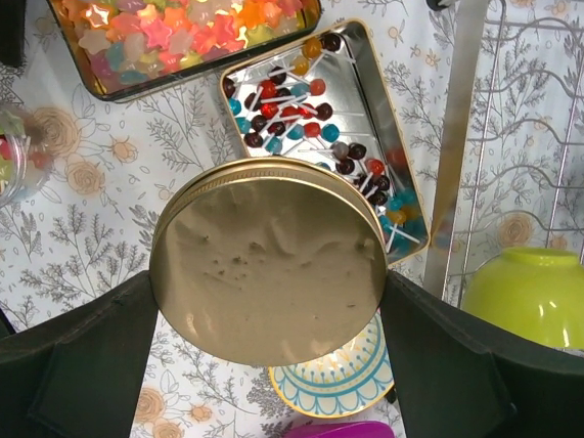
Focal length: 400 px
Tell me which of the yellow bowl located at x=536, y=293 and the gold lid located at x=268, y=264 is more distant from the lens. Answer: the yellow bowl
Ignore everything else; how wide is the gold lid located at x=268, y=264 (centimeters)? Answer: around 7.8 centimeters
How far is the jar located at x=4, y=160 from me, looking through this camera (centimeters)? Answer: around 28.0 centimeters
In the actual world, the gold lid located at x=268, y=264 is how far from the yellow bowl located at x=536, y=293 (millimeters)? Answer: around 246 millimeters
